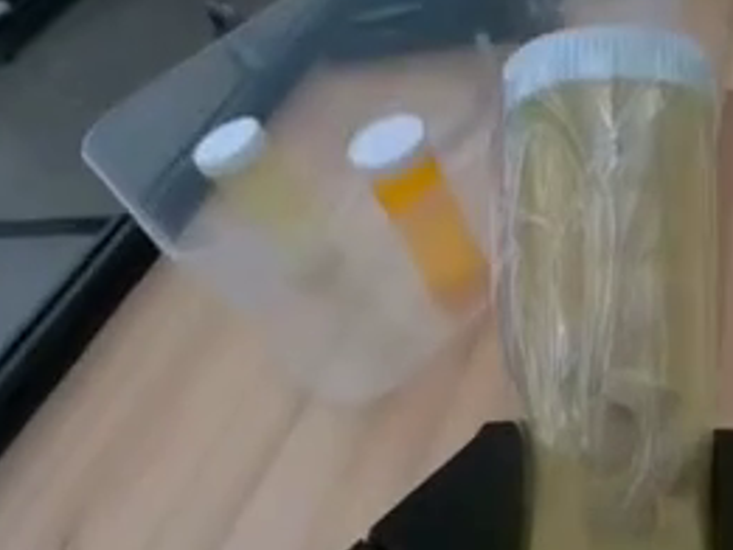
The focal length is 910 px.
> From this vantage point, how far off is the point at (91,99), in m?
~3.187 m
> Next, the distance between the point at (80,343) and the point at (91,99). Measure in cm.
~293.4 cm
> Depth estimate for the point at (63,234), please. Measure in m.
~2.541 m
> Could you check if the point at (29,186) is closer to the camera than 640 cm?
Yes
